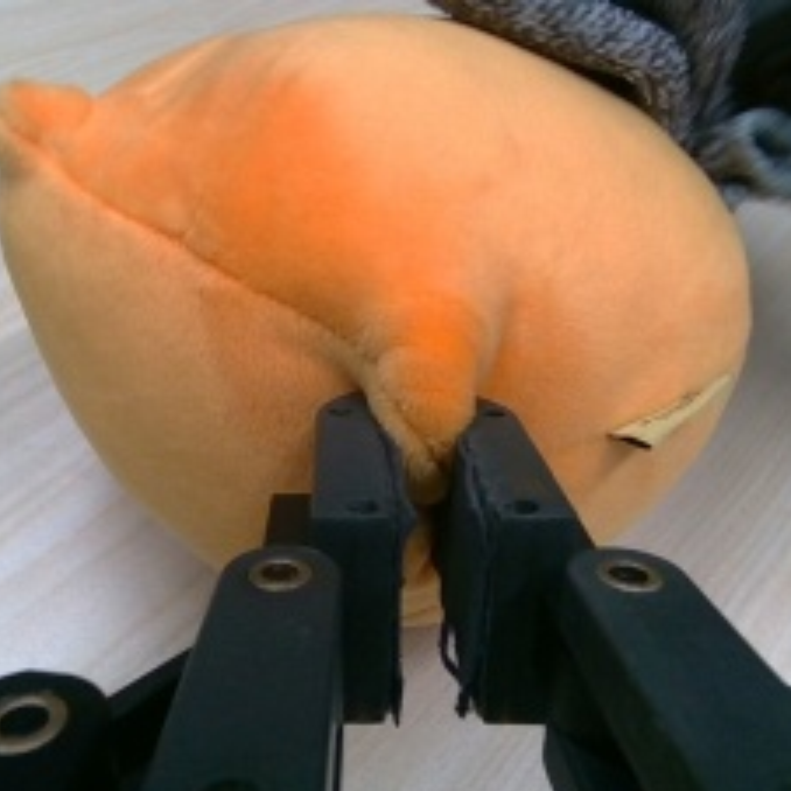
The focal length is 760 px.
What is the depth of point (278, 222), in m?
0.113
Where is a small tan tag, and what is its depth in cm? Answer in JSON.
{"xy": [670, 414], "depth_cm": 11.4}
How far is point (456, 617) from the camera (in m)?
0.086
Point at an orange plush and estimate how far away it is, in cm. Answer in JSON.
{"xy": [376, 264], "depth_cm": 9.7}
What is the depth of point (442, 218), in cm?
10.4
